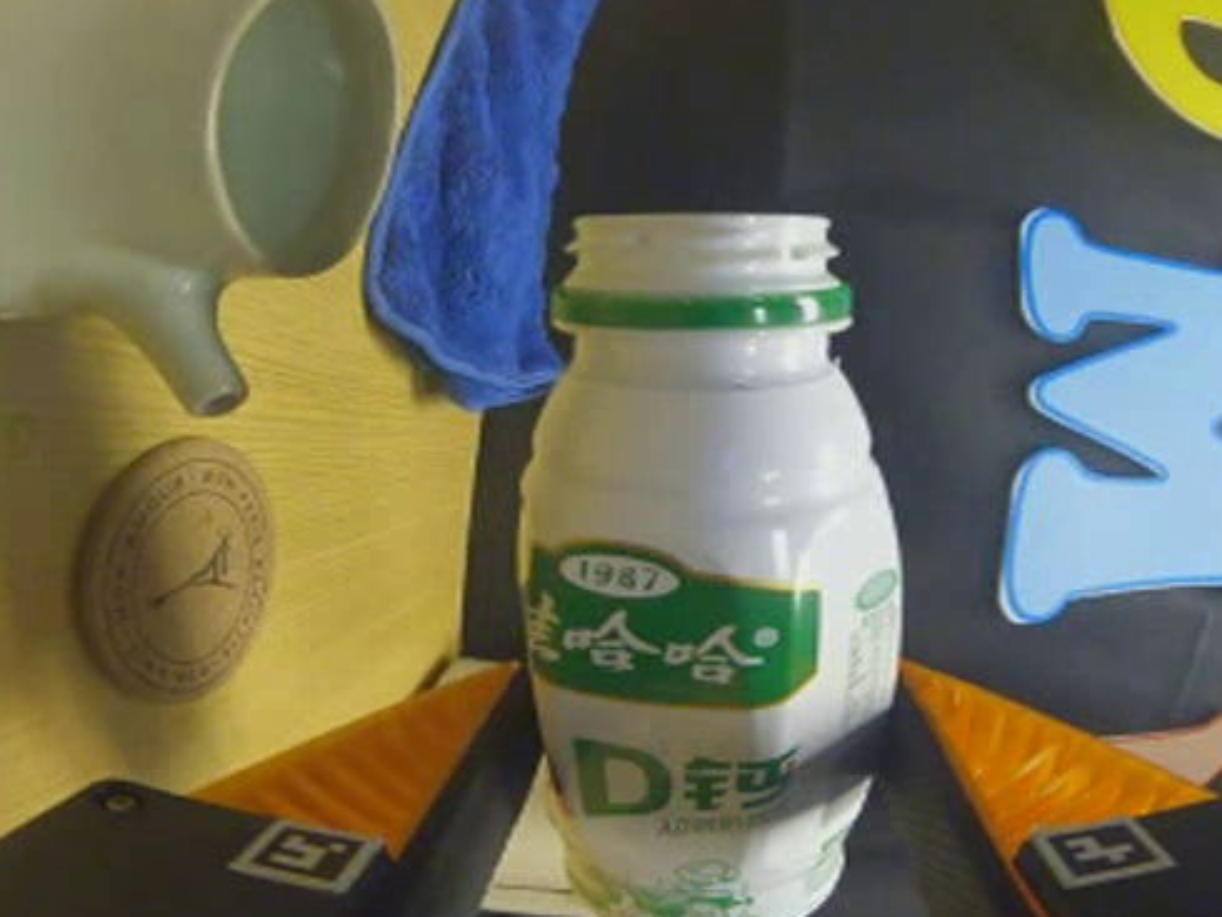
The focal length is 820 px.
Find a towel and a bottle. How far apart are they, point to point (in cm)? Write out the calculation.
Towel: pixel (456, 266), depth ~ 37.4 cm
Bottle: pixel (710, 565), depth ~ 10.0 cm
Difference in the image plane ~ 14.7 cm
Depth difference = 37.4 - 10.0 = 27.4 cm
Distance = sqrt(difference in the image plane**2 + depth difference**2) = sqrt(14.7**2 + 27.4**2) = 31.1 cm
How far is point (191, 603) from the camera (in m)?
0.222
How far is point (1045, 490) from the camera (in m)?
0.507
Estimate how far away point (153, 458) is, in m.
0.201
